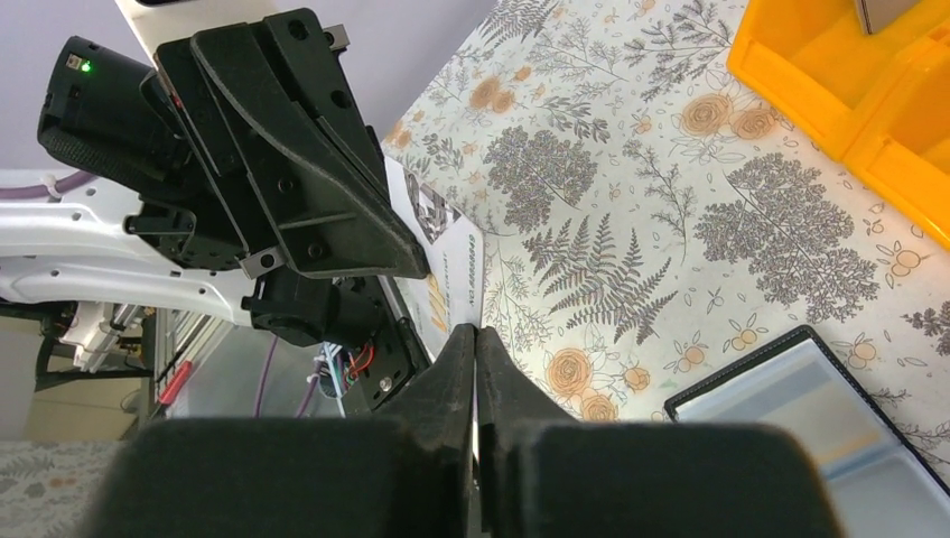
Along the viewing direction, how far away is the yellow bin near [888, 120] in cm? 26.1 centimeters
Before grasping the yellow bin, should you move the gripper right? Yes
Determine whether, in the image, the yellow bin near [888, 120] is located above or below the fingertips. Above
